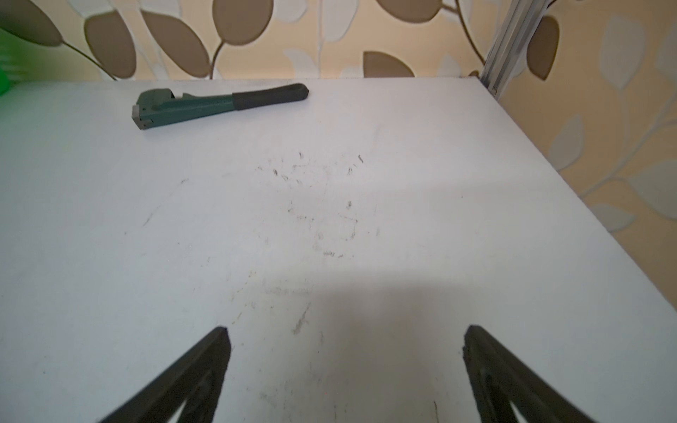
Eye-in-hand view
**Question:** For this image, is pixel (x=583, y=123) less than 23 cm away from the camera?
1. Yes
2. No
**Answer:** 2

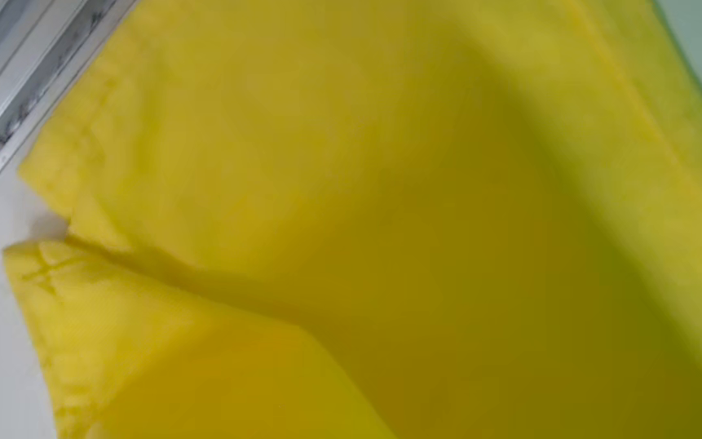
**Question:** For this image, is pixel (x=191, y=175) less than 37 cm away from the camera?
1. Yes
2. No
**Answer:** 1

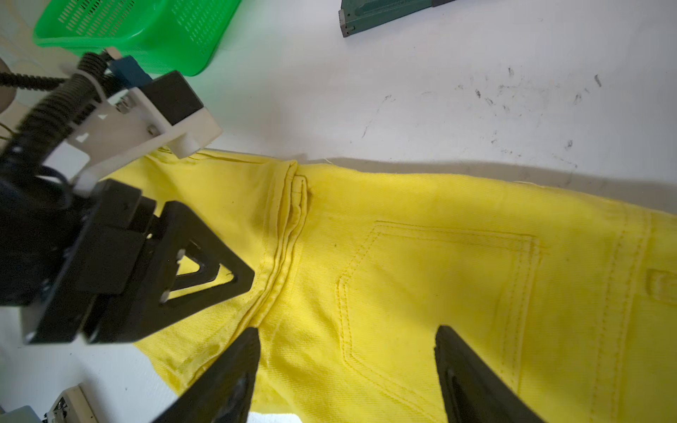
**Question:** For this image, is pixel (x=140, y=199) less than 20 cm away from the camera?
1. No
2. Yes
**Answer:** 2

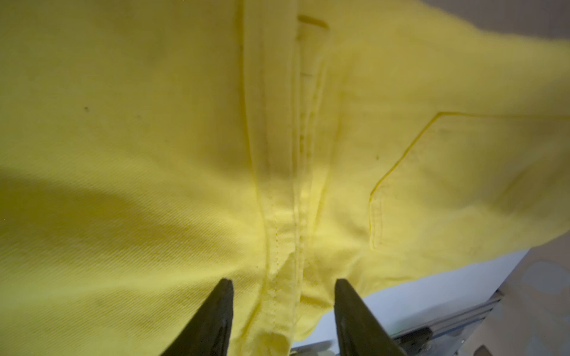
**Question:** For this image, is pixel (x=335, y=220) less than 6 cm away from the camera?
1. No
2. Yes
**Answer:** 1

